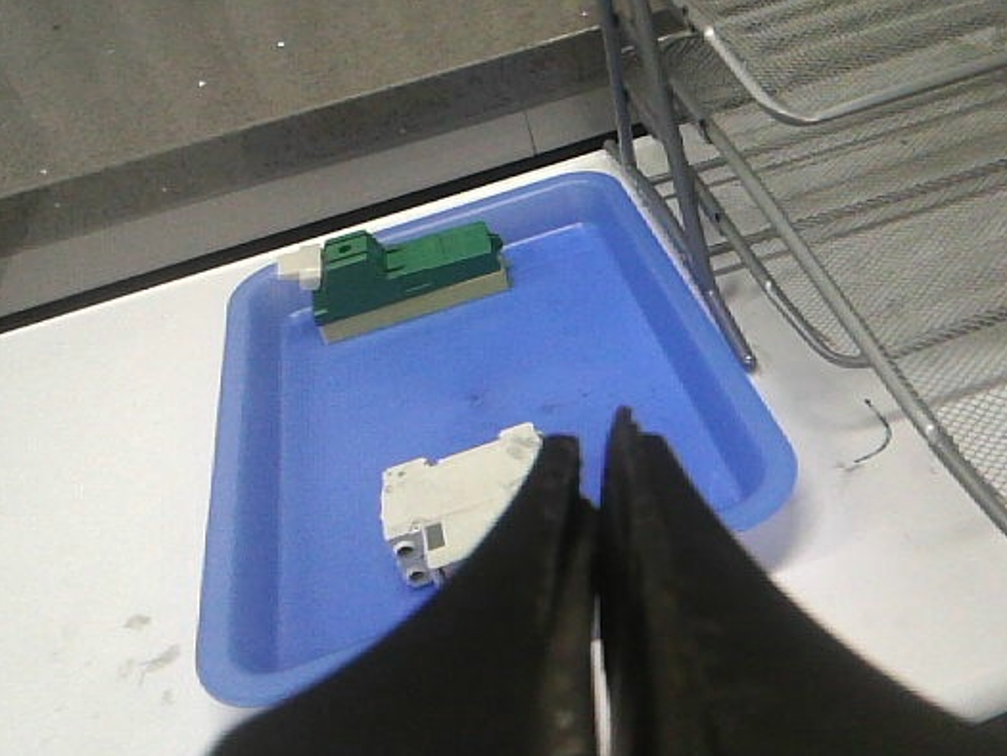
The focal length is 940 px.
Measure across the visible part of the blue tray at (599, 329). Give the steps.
Physical size ≈ 25.6 cm
Edge pixels: (211, 507), (709, 322)
Size in the image = sqrt((709 - 211)^2 + (507 - 322)^2) = 531 px
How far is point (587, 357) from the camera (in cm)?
52.2
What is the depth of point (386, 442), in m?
0.50
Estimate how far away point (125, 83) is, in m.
0.75
